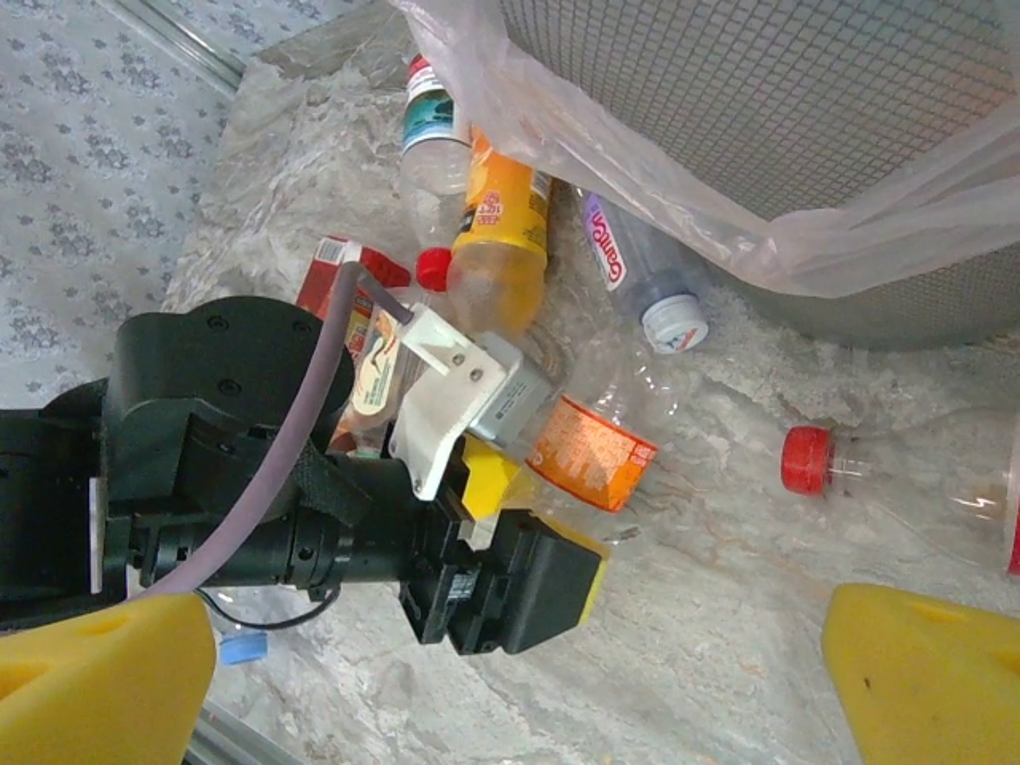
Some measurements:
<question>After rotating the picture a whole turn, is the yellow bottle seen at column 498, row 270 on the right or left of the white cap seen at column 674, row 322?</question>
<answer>left</answer>
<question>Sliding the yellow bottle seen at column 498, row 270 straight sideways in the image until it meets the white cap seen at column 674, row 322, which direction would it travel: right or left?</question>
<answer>right</answer>
